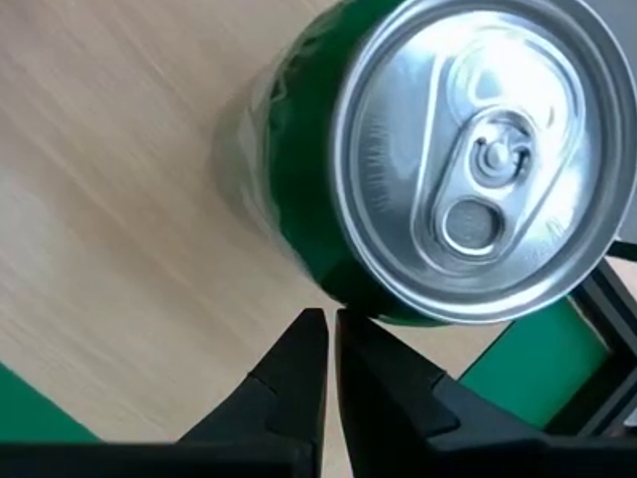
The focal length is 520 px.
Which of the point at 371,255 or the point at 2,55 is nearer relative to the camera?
the point at 371,255

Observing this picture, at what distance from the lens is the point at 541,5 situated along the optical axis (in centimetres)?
8.8

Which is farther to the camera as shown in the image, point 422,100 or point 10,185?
point 10,185

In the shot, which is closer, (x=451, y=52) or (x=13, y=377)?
(x=451, y=52)

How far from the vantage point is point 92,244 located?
182 mm

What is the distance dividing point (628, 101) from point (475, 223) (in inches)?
1.42

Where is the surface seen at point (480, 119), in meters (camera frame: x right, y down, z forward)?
(0.026, -0.020, 0.087)

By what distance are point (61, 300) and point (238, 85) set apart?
100 millimetres

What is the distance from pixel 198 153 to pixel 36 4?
7.0cm

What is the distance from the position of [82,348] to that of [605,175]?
172 millimetres

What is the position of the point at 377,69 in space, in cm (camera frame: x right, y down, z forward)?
(0.9, -2.6, 8.2)

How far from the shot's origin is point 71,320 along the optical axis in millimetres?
183

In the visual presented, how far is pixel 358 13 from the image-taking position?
0.088 m

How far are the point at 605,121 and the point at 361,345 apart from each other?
0.198ft

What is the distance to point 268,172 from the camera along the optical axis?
0.098 m

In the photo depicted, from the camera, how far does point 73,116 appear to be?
6.85 inches

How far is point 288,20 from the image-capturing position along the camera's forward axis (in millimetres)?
189

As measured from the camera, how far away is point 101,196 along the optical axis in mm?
180

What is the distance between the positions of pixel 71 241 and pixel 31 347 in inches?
1.62

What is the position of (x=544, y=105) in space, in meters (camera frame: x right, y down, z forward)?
(0.039, -0.023, 0.092)

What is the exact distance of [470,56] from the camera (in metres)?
0.086
